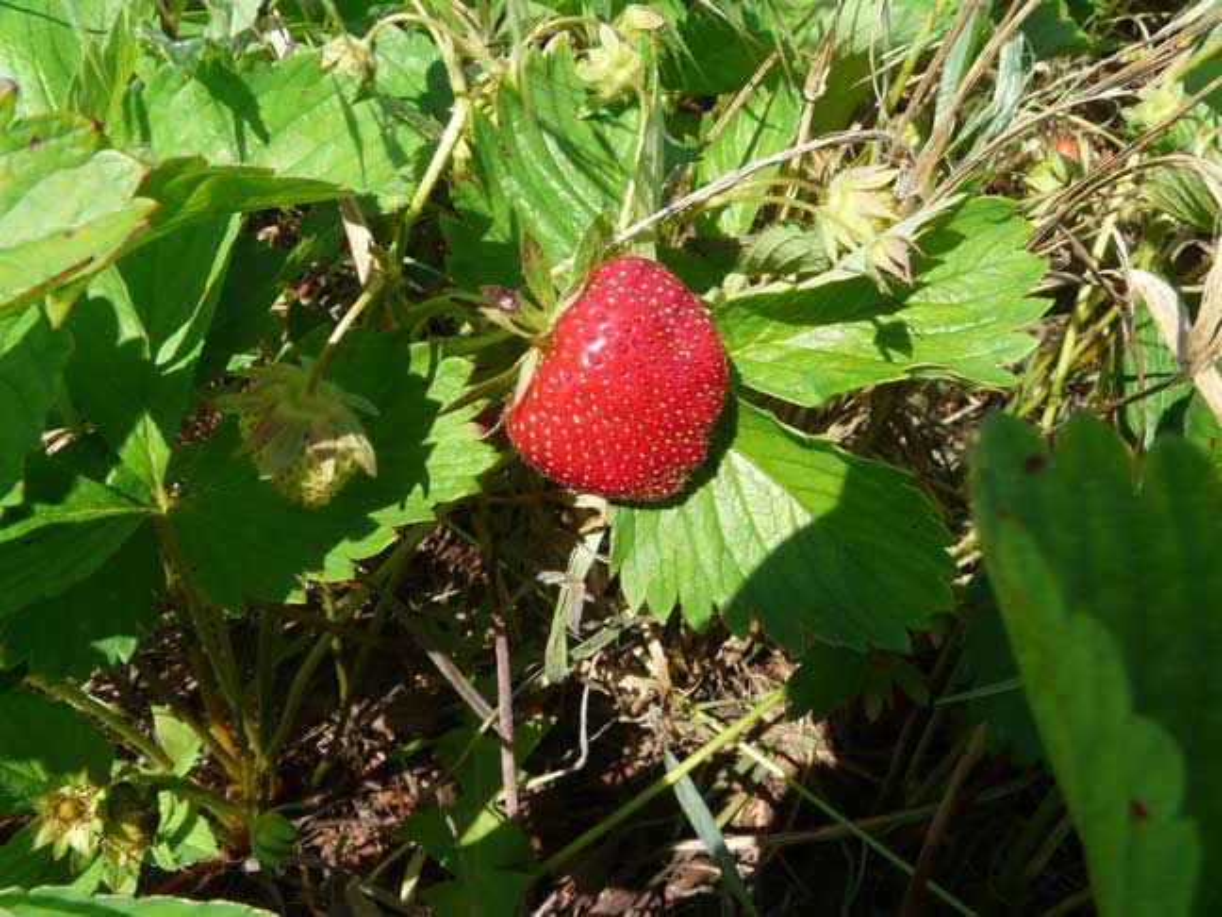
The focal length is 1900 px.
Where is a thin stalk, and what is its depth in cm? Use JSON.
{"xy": [208, 650], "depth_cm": 27.4}
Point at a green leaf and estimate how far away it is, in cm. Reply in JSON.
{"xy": [789, 542], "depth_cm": 26.3}
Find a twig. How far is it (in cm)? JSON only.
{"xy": [740, 176], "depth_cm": 25.3}
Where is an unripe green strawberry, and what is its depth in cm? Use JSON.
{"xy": [300, 433], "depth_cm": 24.1}
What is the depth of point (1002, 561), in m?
0.15
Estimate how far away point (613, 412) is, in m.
0.25
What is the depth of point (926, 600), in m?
0.26
